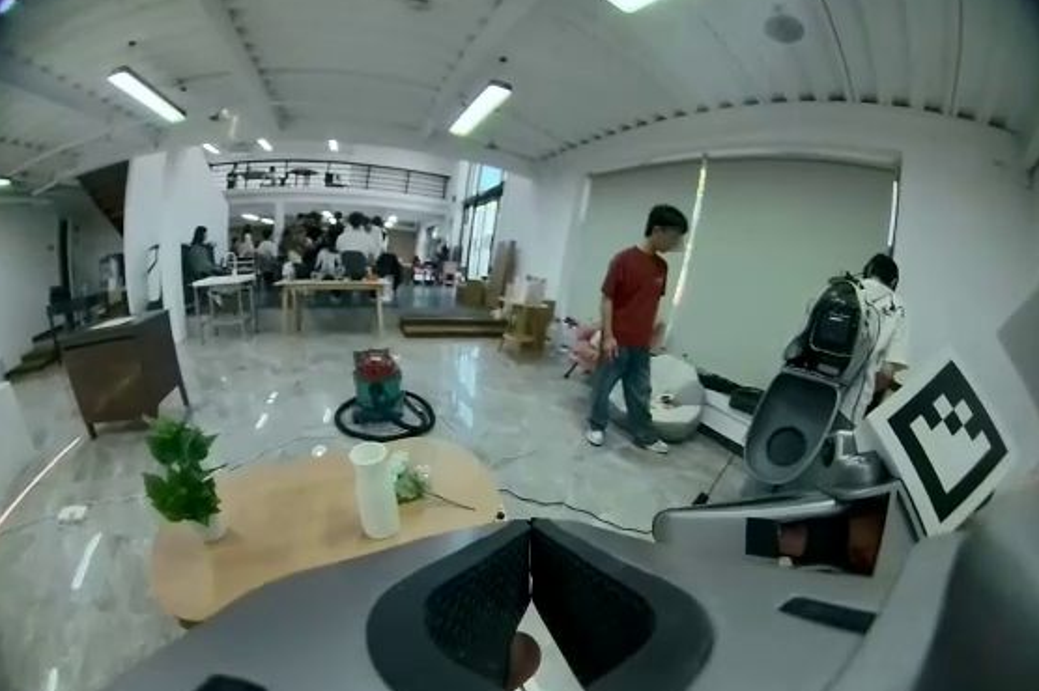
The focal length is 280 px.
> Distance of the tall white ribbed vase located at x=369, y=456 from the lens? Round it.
That's 56 cm.
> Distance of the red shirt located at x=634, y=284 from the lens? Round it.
That's 160 cm.
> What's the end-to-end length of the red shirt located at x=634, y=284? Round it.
60 cm end to end.
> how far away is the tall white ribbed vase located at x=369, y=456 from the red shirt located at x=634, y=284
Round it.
Close to 162 cm.
